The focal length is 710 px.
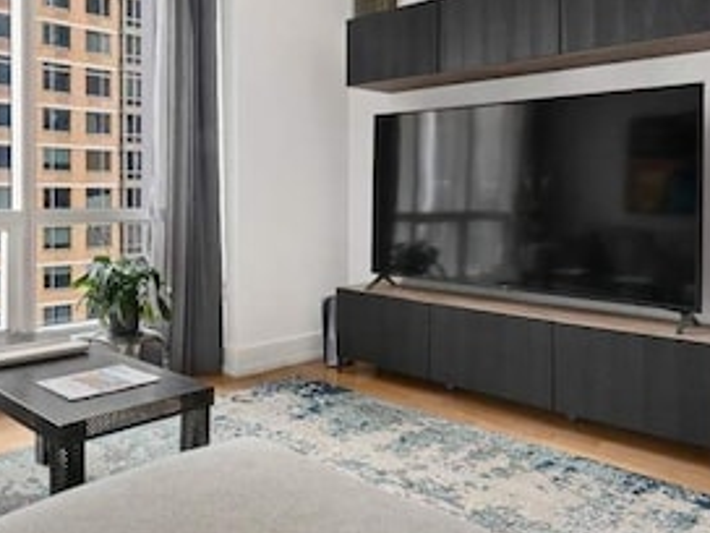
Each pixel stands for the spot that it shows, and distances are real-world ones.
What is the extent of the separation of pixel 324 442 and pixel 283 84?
2.06m

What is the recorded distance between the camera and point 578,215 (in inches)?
133

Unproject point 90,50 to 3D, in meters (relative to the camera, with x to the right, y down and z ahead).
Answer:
(-1.40, -1.14, 3.46)

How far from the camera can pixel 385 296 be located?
385cm

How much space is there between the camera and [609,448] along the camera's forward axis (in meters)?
3.13

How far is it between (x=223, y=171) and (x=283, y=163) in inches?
14.4

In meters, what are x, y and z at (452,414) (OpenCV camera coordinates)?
(0.40, 0.65, 3.44)

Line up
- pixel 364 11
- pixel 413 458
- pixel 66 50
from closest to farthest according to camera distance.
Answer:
pixel 413 458, pixel 66 50, pixel 364 11

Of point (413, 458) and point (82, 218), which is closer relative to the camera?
point (413, 458)

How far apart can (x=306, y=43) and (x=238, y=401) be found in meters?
2.10

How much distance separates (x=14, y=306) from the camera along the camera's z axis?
3270 mm

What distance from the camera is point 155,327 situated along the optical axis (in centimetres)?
363

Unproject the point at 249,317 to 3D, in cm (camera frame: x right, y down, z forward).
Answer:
(-62, 27, 394)

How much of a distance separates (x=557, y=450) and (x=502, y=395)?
453mm

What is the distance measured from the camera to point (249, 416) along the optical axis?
10.5 feet

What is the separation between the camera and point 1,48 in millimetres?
3121

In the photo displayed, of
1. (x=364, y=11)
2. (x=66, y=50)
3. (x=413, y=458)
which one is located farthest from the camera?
(x=364, y=11)

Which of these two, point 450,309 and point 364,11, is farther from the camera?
point 364,11

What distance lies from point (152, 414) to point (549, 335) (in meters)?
1.96

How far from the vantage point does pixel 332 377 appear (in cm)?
398

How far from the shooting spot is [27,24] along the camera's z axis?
10.4ft

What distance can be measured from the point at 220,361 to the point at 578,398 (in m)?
1.78
